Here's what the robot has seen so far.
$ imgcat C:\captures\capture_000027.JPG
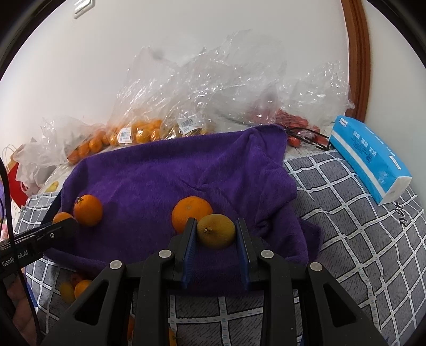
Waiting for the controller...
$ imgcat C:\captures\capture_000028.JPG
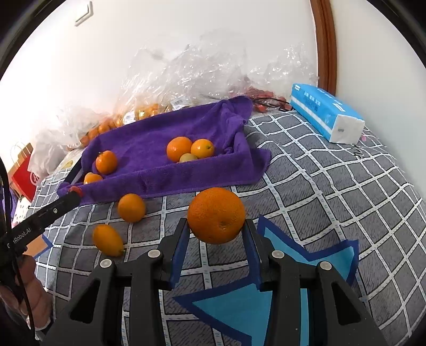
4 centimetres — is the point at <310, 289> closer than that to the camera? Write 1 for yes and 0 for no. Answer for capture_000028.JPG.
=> 0
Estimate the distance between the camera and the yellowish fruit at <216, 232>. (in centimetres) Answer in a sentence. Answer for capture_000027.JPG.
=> The range from the camera to the yellowish fruit at <216, 232> is 9.7 centimetres.
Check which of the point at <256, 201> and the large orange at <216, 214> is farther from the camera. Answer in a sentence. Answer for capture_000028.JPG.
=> For the point at <256, 201> versus the large orange at <216, 214>, the deeper object is the point at <256, 201>.
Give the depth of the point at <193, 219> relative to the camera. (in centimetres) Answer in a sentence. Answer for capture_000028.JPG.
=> From the lens, the point at <193, 219> is about 10.6 centimetres away.
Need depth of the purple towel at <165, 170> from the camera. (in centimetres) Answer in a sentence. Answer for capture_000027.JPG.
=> The purple towel at <165, 170> sits 23.2 centimetres from the camera.
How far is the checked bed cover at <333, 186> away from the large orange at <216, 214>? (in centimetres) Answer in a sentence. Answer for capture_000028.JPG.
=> distance from the checked bed cover at <333, 186> to the large orange at <216, 214> is roughly 14.9 centimetres
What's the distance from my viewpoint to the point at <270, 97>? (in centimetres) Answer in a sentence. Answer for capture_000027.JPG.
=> The range from the camera to the point at <270, 97> is 24.0 centimetres.
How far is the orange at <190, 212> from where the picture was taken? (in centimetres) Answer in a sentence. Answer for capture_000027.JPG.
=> The distance between the lens and the orange at <190, 212> is 14.2 centimetres.
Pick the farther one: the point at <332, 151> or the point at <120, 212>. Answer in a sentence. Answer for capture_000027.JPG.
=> Given the point at <332, 151> and the point at <120, 212>, the farther one from the lens is the point at <332, 151>.
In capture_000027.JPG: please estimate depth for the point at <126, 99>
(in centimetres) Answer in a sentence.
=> Measured from the camera, the point at <126, 99> is 30.6 centimetres away.
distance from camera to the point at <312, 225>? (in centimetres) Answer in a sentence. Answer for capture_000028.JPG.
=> The depth of the point at <312, 225> is 13.4 centimetres.
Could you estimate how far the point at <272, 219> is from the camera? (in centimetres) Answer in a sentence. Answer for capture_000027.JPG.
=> The range from the camera to the point at <272, 219> is 14.4 centimetres.
